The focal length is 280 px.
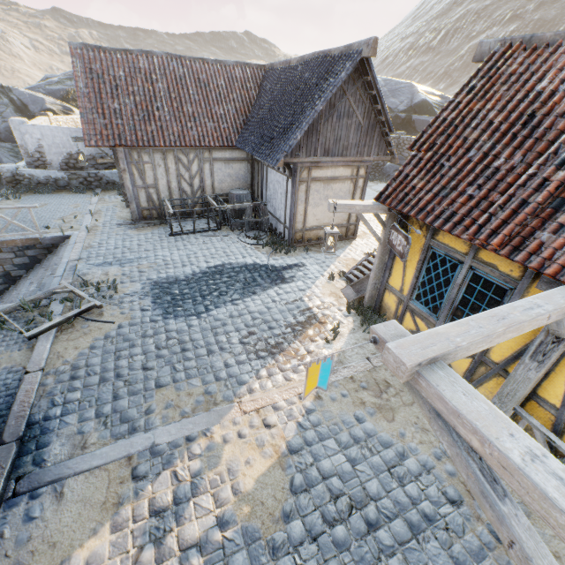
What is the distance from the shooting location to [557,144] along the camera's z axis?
4.02m

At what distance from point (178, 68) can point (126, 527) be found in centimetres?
1469

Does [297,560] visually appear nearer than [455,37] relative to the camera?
Yes

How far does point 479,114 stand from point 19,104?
29.1m

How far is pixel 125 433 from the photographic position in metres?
4.50

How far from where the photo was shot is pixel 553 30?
59844 millimetres

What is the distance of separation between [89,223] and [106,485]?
10565 mm

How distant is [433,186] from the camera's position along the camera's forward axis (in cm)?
523

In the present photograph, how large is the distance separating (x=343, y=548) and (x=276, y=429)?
1.70 metres

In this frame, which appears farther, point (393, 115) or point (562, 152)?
point (393, 115)

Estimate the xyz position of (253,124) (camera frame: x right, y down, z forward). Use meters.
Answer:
(-1.15, -6.32, 11.34)

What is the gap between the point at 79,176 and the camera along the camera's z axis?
1514 centimetres

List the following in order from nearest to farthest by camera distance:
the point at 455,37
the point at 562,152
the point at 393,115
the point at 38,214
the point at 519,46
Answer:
the point at 562,152
the point at 519,46
the point at 38,214
the point at 393,115
the point at 455,37

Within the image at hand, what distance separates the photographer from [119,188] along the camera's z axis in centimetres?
1538

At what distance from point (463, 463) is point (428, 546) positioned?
252 cm

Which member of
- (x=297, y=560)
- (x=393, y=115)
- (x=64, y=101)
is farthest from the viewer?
(x=64, y=101)

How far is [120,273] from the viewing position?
27.9ft

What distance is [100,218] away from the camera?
1209 centimetres

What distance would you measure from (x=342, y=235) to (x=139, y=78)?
33.2ft

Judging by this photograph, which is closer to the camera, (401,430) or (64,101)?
(401,430)

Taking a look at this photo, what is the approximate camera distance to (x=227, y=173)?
12328 millimetres

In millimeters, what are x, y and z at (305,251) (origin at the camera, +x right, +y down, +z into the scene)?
(832, -1159, 10445)

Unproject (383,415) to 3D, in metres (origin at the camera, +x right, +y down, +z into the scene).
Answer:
(1.79, 2.36, 5.01)
